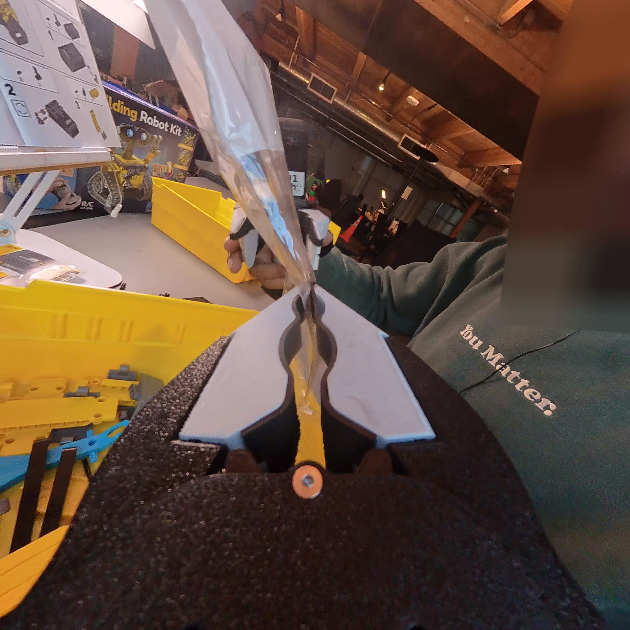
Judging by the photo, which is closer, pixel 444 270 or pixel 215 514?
pixel 215 514

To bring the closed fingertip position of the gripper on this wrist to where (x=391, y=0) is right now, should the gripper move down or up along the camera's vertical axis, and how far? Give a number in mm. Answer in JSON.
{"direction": "up", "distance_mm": 3428}

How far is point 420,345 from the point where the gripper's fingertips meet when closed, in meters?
0.315

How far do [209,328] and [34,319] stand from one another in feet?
0.447

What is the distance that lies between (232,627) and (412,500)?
0.110 feet

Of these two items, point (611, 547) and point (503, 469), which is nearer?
point (503, 469)

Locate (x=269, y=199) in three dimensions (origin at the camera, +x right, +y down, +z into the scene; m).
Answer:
(-0.018, -0.046, 0.105)

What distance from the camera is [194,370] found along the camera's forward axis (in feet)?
0.270

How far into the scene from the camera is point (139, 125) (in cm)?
51.7

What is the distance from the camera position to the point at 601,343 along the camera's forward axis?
0.241 m

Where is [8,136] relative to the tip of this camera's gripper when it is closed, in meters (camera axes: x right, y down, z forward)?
(-0.255, -0.134, 0.067)

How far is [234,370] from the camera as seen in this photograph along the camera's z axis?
83 millimetres

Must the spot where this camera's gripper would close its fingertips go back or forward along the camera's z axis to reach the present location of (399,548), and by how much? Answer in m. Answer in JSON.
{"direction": "back", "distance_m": 0.109}

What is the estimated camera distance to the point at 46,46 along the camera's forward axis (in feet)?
0.857

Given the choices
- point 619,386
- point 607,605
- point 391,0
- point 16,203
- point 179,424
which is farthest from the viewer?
point 391,0

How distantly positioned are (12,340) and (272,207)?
258 mm

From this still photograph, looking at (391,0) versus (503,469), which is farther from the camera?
(391,0)

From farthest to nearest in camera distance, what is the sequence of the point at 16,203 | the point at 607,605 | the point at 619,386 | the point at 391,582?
the point at 16,203, the point at 619,386, the point at 607,605, the point at 391,582

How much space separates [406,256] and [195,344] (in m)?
1.414

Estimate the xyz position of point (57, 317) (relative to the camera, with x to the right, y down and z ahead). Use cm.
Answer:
(-21.4, 0.2, 22.0)

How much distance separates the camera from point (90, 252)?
0.429 metres

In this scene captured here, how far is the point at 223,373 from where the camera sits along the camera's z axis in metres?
0.081

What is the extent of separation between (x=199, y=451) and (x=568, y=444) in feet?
0.988

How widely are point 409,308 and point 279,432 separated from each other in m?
0.477

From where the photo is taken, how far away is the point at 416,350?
41.2cm

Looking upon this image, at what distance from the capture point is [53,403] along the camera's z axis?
0.215 meters

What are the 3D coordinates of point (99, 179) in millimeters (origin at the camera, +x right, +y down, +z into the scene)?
(-417, -262, 511)
